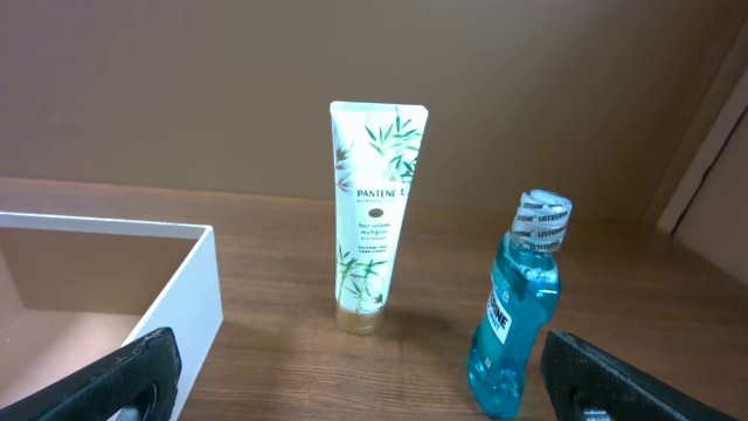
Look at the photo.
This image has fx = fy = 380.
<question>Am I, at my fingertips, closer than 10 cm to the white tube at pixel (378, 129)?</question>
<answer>no</answer>
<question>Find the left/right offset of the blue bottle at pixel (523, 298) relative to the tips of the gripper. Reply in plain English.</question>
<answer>Probably 9.9 cm right.</answer>
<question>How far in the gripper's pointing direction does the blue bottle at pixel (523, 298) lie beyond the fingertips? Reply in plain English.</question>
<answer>Around 12.9 cm forward.</answer>
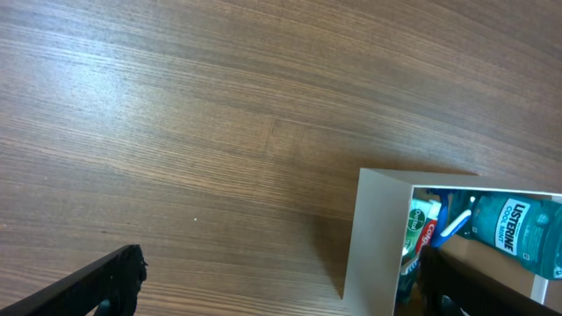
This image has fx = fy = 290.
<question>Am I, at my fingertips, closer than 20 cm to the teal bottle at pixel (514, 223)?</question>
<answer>no</answer>
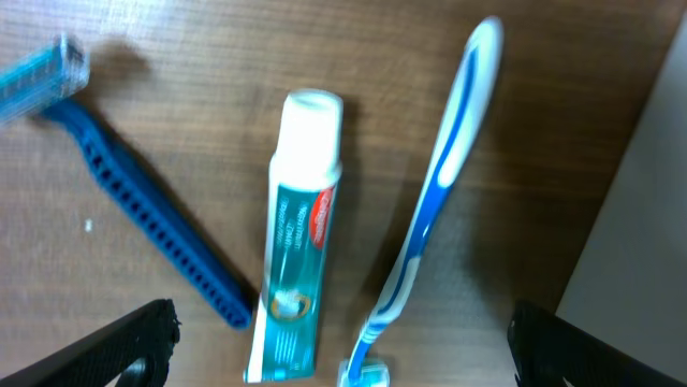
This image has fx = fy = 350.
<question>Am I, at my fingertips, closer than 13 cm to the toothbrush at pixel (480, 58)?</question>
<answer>yes</answer>
